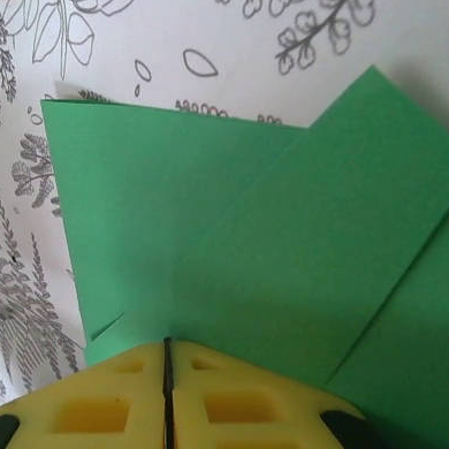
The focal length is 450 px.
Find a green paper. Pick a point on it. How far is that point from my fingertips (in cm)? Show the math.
Where the fingertips would meet: at (170, 362), depth ~ 9.3 cm
Green paper: at (280, 289), depth ~ 6.7 cm
Ahead = object depth - fingertip depth = 6.7 - 9.3 = -2.6 cm
Right of the fingertips ~ 1.6 cm
Down from the fingertips ~ -2.1 cm
Straight-line distance = sqrt(ahead**2 + right**2 + down**2) = sqrt((-2.6)**2 + 1.6**2 + (-2.1)**2) = 3.7 cm
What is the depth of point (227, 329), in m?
0.078
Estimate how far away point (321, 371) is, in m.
0.066
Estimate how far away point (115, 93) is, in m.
0.084
